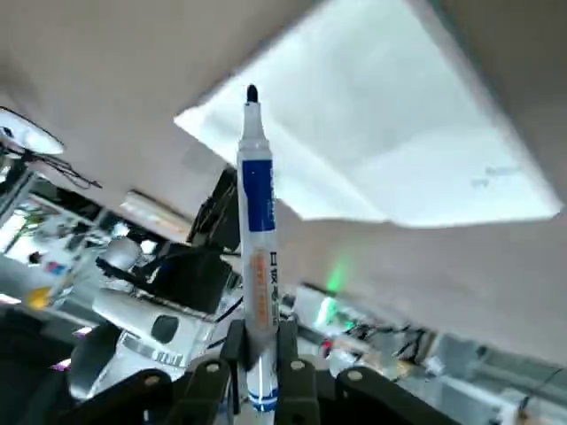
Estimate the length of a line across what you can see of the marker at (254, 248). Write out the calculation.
Actual size ~ 1.4 cm
Edge pixels: (241, 249), (276, 247)
Size in pixels = sqrt((276 - 241)**2 + (249 - 247)**2) = 35 px
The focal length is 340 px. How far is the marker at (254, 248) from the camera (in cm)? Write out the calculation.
Distance = focal length * actual size / size in pixels = 340 * 1.4 / 35 = 13.6 cm
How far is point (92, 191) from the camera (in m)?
1.099
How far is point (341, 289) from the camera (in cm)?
85.7
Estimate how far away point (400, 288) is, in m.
0.616
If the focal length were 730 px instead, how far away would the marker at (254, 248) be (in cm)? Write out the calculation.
Distance = focal length * actual size / size in pixels = 730 * 1.4 / 35 = 29.2 cm
